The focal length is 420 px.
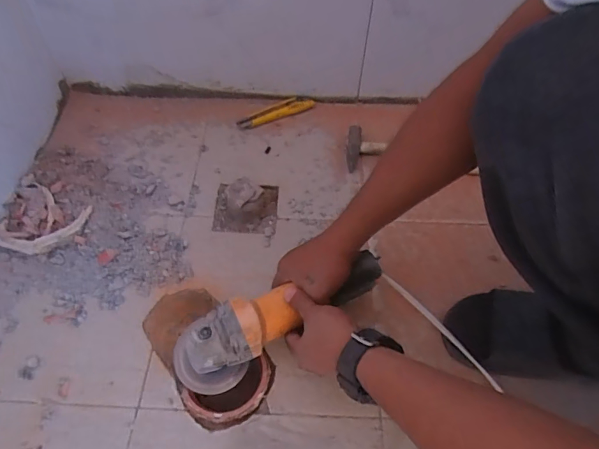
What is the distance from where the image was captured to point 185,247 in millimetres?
661

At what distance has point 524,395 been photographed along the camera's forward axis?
0.545 metres

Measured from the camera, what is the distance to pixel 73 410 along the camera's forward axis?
1.712ft

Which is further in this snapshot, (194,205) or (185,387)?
(194,205)

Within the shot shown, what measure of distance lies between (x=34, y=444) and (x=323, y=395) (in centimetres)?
34.9

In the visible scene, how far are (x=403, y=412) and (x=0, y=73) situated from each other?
83.7cm

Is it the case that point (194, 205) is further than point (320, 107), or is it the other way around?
point (320, 107)

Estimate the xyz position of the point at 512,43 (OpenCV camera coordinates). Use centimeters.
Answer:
(14.7, -12.5, 29.2)

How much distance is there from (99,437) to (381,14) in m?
0.745

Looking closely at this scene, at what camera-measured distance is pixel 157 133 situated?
0.840m

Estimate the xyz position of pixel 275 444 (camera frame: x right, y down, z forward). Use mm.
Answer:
(-28, 259, 495)

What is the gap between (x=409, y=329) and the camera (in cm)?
58.6

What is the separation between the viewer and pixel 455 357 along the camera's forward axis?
553 millimetres

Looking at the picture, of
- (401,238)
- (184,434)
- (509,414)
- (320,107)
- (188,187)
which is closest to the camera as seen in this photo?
(509,414)

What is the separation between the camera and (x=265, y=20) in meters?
0.770

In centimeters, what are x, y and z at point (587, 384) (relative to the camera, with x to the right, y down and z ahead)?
(36.9, 20.5, 54.2)

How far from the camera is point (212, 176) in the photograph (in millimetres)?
760

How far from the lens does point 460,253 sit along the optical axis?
669 mm

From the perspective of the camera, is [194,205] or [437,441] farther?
[194,205]

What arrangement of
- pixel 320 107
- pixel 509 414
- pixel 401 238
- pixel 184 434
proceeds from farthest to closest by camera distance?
pixel 320 107
pixel 401 238
pixel 184 434
pixel 509 414

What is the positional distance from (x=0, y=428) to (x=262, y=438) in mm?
319

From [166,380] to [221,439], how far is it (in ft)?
0.342

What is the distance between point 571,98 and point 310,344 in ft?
1.057
